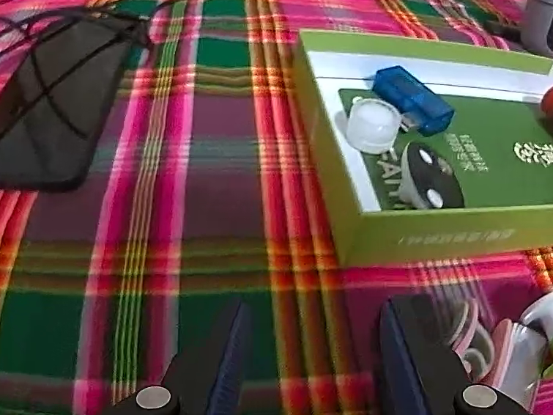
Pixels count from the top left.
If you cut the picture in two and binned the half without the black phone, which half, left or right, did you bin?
Right.
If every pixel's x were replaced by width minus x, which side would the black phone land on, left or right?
Right.
